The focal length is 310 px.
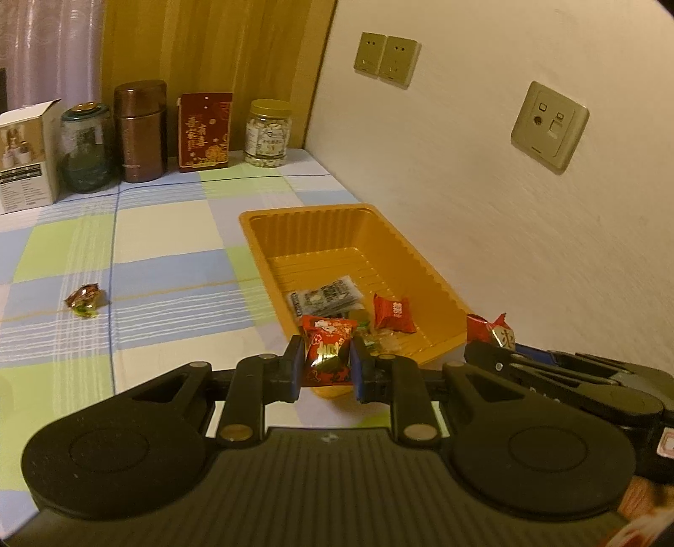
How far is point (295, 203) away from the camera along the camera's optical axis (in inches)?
22.76

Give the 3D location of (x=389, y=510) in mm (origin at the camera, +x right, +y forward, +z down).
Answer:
(10, 40, 40)

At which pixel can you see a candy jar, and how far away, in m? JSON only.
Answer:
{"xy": [269, 132], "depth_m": 0.616}

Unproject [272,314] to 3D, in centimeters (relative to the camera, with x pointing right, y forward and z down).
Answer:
(-6.6, 37.1, 5.7)

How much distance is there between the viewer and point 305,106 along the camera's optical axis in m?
0.716

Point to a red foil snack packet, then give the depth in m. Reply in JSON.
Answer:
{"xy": [326, 349], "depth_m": 0.150}

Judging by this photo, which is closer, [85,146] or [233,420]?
[233,420]

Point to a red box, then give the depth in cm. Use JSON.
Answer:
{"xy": [204, 130], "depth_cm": 55.0}

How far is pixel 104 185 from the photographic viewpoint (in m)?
0.505

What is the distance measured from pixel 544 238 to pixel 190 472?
0.407m

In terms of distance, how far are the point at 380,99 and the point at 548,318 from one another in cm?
46.2

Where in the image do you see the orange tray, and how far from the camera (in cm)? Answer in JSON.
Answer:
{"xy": [337, 219], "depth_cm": 46.9}

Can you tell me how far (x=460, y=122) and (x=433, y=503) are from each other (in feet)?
1.524

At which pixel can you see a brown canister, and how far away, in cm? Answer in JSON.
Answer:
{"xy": [139, 130], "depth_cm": 47.5}

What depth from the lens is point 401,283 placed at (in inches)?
16.80

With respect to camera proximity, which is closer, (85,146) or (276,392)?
(276,392)

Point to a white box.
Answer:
(25, 160)

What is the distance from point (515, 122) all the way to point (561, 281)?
0.205 m

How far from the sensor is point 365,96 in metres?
0.556

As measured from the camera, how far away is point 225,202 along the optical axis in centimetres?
53.6

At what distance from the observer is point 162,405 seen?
0.065 meters

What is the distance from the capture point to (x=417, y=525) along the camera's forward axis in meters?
0.036
